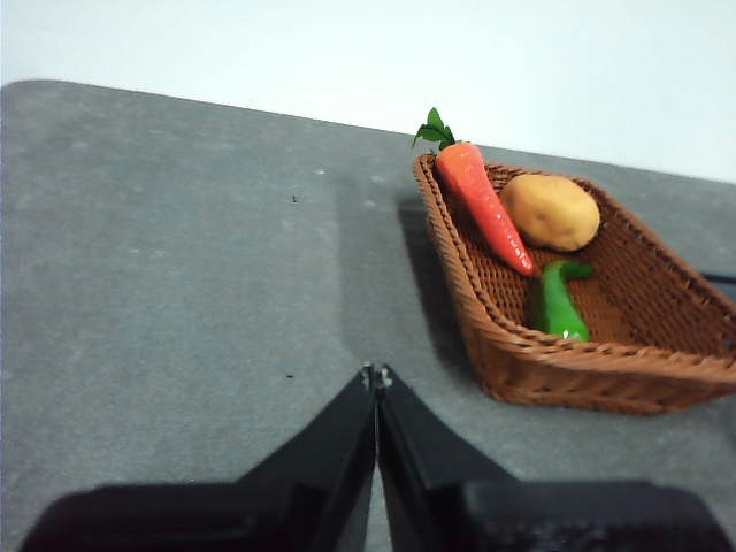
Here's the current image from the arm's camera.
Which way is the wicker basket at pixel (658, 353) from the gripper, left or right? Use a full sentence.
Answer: Measured against the claw, the wicker basket at pixel (658, 353) lies right.
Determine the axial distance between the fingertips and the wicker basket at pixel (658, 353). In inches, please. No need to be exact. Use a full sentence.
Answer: Measured along the approach axis, the fingertips are short of the wicker basket at pixel (658, 353) by 5 inches.
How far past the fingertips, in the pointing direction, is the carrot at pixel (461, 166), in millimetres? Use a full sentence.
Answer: Ignoring sideways offset, the carrot at pixel (461, 166) is ahead of the fingertips along the gripper's axis by 350 millimetres.
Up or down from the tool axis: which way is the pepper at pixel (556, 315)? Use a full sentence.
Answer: In the tool frame, pointing straight at the pepper at pixel (556, 315) requires the gripper to move down.
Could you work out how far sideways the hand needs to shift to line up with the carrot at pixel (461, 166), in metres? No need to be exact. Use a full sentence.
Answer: The side offset from the fingertips to the carrot at pixel (461, 166) works out to 0.07 metres to the right.
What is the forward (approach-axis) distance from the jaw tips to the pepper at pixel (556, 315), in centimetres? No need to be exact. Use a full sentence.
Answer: The forward offset of the pepper at pixel (556, 315) from the gripper's fingertips along the approach axis is 19 centimetres.
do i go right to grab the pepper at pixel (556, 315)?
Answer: Yep.
